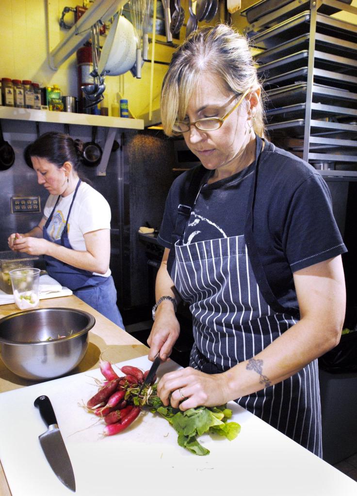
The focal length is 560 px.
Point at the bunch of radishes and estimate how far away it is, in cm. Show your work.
Location: (116, 397)
Edge pixels: (108, 435), (123, 366)
Size in the image = √((123 − 108)² + (435 − 366)²) = 71 px
True size ≈ 11.7 cm
Distance = focal length × true size ÷ size in the image = 560 × 11.7 ÷ 71 = 92.3 cm
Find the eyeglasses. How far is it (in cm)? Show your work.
Location: (206, 121)
Edge pixels: (175, 133), (250, 90)
Size in the image = √((250 − 175)² + (133 − 90)²) = 86 px
True size ≈ 15.1 cm
Distance = focal length × true size ÷ size in the image = 560 × 15.1 ÷ 86 = 98.3 cm
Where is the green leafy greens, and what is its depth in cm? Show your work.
Location: (189, 419)
Edge pixels: (125, 395), (235, 437)
Size in the image = √((235 − 125)² + (437 − 395)²) = 118 px
True size ≈ 18.4 cm
Distance = focal length × true size ÷ size in the image = 560 × 18.4 ÷ 118 = 87.3 cm
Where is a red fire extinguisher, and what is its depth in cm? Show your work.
Location: (84, 73)
Edge pixels: (81, 112), (86, 44)
Size in the image = √((86 − 81)² + (112 − 44)²) = 68 px
True size ≈ 30.2 cm
Distance = focal length × true size ÷ size in the image = 560 × 30.2 ÷ 68 = 248.7 cm
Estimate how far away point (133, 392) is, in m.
0.942
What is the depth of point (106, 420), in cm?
89.4
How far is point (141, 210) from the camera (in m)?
2.870
